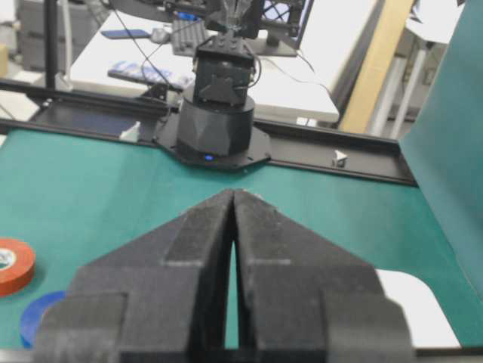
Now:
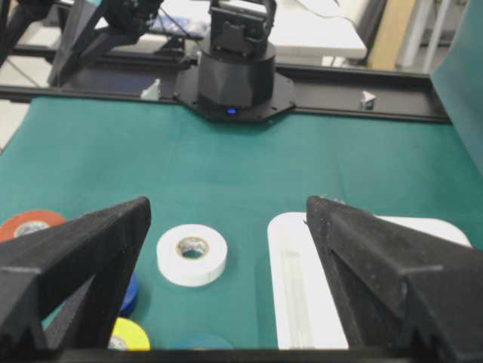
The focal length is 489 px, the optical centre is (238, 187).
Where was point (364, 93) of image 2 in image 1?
[336, 152]
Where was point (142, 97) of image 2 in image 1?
[121, 137]
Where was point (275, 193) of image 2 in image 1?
hidden
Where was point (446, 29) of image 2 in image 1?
[412, 106]
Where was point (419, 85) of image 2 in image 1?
[388, 149]
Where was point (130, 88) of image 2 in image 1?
[110, 128]
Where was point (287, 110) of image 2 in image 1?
[263, 162]
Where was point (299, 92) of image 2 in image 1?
[275, 146]
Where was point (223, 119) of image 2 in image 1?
[199, 164]
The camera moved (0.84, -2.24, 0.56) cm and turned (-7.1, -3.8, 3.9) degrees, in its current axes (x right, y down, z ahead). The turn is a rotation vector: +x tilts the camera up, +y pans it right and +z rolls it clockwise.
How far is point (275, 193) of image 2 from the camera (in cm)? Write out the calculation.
Same point in image 1: hidden, so can't triangulate
Depth ≈ 63.1 cm
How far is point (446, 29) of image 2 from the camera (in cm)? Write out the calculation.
Same point in image 1: (412, 106)
Lens distortion: small
With the camera's turn undone = (412, 106) rotated by (7.1, 3.8, -3.9) degrees = (447, 25)
Shift in y = 25 − 29 = -4 px, too small to triangulate
Depth ≈ 277.3 cm
